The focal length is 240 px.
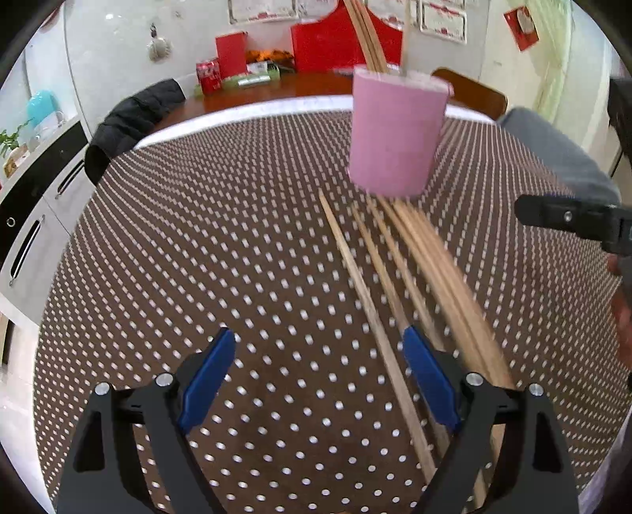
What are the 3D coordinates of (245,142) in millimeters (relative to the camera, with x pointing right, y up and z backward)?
(-92, 153, -271)

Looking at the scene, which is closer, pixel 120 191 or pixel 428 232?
pixel 428 232

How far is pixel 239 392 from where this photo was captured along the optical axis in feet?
0.36

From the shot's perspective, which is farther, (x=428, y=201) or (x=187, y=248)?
(x=428, y=201)

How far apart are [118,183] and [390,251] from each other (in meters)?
0.35

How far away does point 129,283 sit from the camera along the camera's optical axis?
0.480ft

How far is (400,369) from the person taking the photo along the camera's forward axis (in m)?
0.12

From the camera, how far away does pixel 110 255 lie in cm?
16.3

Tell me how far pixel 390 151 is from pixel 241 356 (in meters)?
0.17

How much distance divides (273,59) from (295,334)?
938 mm

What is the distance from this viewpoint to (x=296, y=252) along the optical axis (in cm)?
16.3

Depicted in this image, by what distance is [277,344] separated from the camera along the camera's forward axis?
0.13m

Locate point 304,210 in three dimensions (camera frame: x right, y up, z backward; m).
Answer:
(-0.011, 0.042, -0.188)

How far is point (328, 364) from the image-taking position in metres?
0.12

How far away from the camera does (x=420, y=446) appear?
88 millimetres

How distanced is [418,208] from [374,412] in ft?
0.52

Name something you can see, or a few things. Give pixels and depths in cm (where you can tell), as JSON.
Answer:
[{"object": "pink cup", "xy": [395, 134], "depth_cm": 15.6}, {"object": "dark jacket", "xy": [130, 118]}, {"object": "wooden table", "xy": [276, 87], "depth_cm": 49.1}, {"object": "red can", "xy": [209, 74], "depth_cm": 49.0}, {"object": "brown dotted tablecloth", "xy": [217, 257], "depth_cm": 16.1}]

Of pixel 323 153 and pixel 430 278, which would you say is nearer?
pixel 430 278
